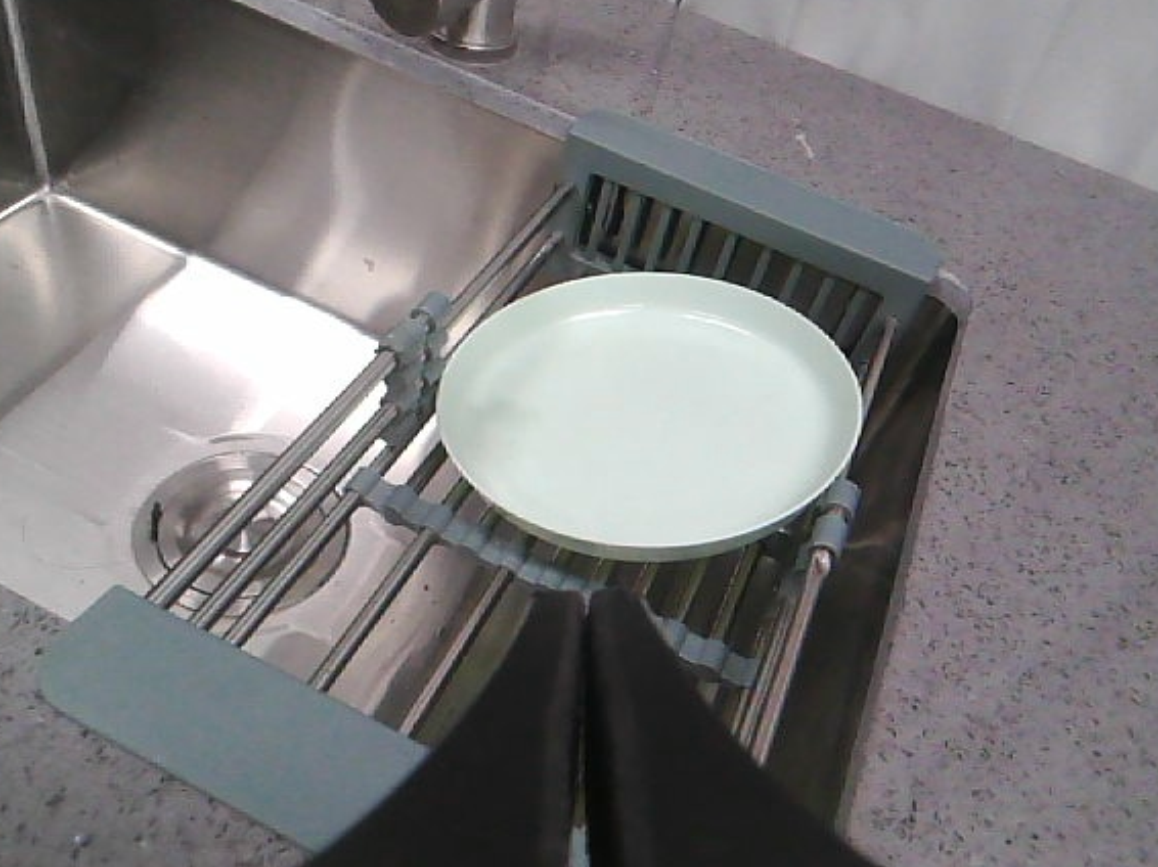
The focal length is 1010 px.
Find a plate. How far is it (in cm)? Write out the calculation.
Location: (657, 418)
Opposite edges: (438, 417), (860, 417)
Span in the image = 860 − 438 = 422 px
True span ≈ 17.5 cm
Distance from the camera = focal length × true span / span in the image = 1010 × 17.5 / 422 = 41.9 cm
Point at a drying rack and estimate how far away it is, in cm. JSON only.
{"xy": [647, 199], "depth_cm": 51.2}
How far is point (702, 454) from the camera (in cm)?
43.4
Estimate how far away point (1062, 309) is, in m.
0.484
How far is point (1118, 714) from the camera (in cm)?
32.6
